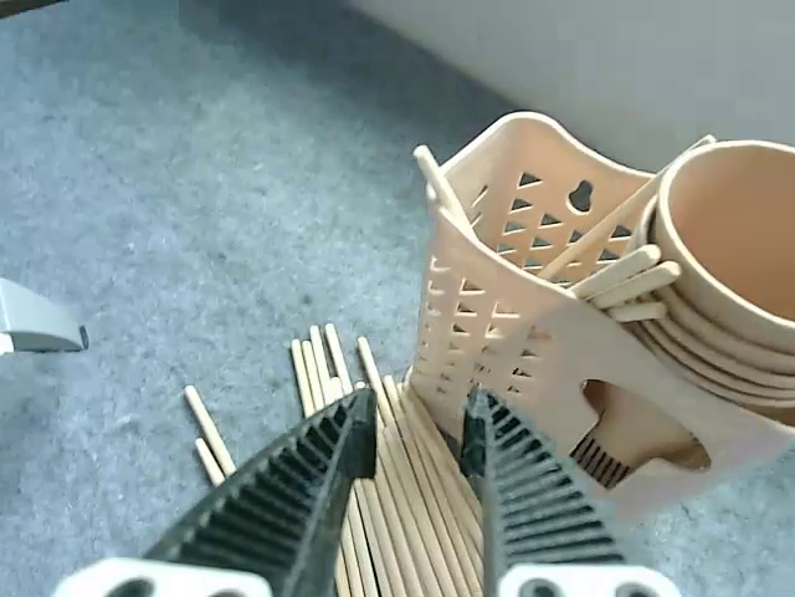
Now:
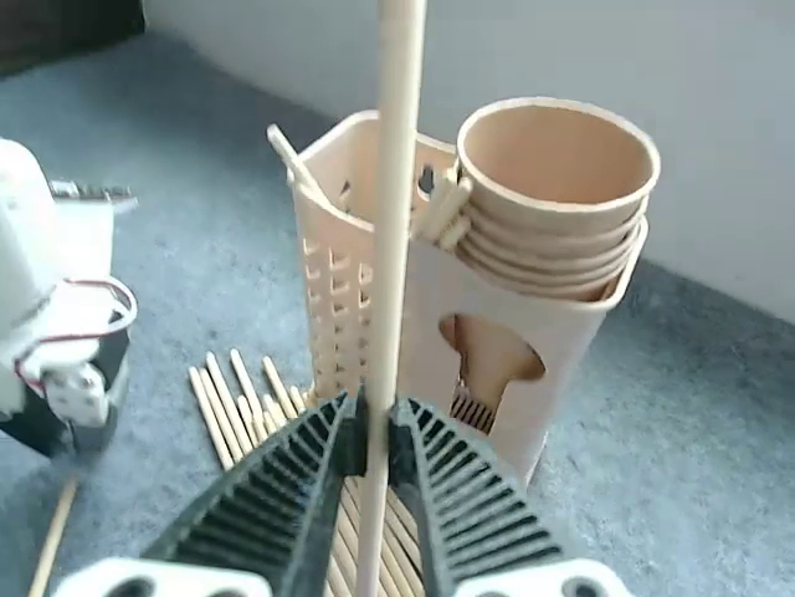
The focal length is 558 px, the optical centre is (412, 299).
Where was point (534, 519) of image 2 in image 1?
on the gripper
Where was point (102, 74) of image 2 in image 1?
out of view
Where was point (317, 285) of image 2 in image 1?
[438, 301]
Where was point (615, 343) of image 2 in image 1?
hidden
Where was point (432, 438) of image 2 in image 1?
on the gripper
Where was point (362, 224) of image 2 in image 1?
[510, 267]
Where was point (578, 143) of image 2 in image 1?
out of view
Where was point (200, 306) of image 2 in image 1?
[297, 268]
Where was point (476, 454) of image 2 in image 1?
on the gripper
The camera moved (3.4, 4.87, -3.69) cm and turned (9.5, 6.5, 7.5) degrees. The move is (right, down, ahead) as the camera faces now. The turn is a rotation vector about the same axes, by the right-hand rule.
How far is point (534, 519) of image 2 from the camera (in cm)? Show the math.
Same point in image 1: it moves with the camera, so can't triangulate
Depth ~ 8.7 cm
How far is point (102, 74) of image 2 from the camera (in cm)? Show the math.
Same point in image 1: out of view, so can't triangulate
Depth ~ 62.2 cm
